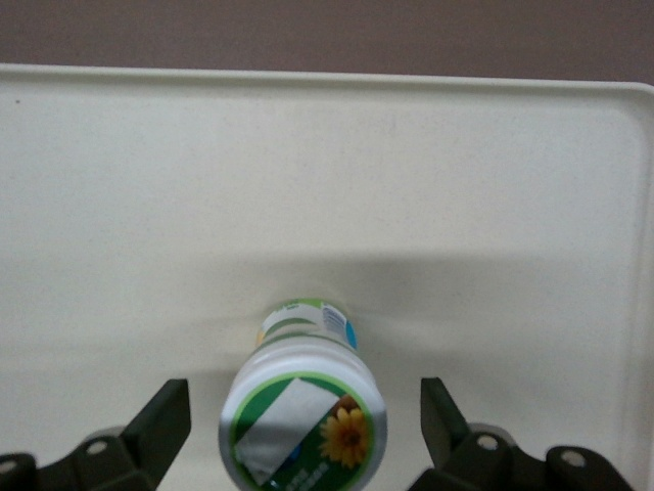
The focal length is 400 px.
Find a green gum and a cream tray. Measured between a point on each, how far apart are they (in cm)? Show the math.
Green gum: pixel (304, 420), depth ≈ 12.7 cm
Cream tray: pixel (327, 184), depth ≈ 19.8 cm
Difference in the image plane ≈ 8.8 cm
Depth difference = 19.8 - 12.7 = 7.1 cm
Total distance = √(difference in the image plane² + depth difference²) = √(8.8² + 7.1²) = 11.3 cm
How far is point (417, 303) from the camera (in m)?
0.208
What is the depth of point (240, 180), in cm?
19.6
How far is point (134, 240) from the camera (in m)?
0.196
